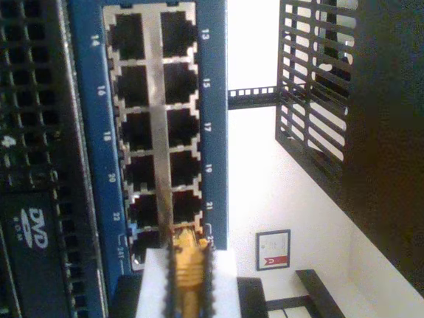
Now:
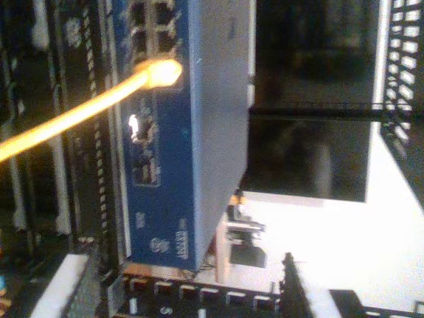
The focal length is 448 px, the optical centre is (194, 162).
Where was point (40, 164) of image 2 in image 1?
out of view
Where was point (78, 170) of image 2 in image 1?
out of view
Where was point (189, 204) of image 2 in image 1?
out of view
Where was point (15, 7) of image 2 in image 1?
out of view
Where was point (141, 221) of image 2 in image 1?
out of view
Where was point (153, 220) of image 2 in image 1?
out of view
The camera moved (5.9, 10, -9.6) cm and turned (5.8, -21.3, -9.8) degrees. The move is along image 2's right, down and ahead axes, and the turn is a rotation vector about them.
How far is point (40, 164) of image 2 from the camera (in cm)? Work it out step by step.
Same point in image 1: out of view, so can't triangulate
Depth ~ 26.6 cm
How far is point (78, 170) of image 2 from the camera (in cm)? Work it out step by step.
Same point in image 1: out of view, so can't triangulate
Depth ~ 26.3 cm
